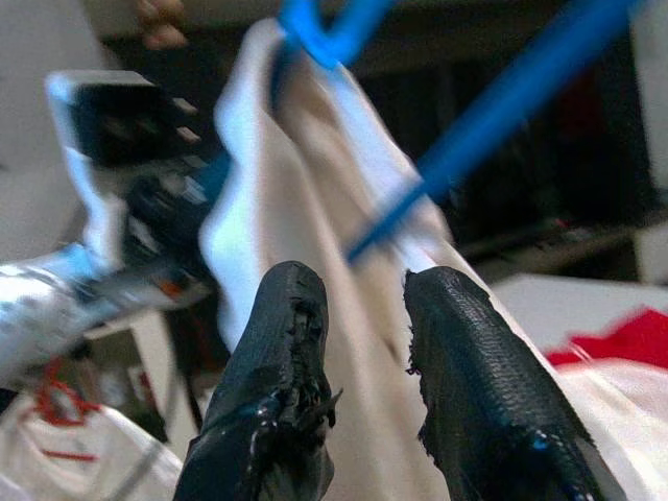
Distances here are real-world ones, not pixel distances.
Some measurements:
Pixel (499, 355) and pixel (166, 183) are 0.167 meters apart.
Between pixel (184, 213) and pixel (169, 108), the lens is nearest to pixel (184, 213).
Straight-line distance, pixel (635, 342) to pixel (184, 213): 0.505 meters.
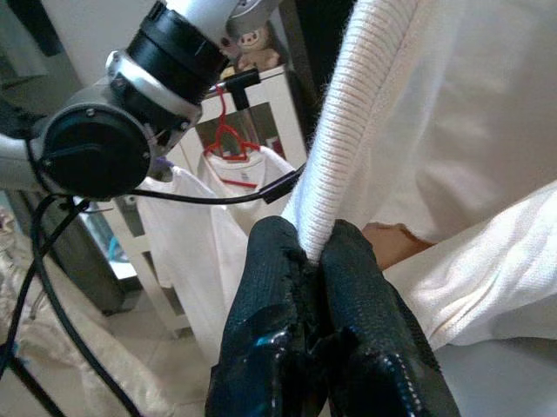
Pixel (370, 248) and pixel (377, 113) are 0.029 meters apart.
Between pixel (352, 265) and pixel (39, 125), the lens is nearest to pixel (352, 265).
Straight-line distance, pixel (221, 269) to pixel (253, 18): 0.406 meters.
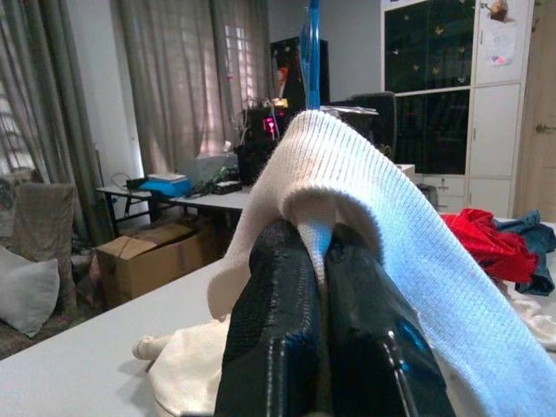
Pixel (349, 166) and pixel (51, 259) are 1.376 meters apart.
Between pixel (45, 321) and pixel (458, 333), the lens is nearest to pixel (458, 333).
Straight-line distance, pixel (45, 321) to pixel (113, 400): 0.889 meters.
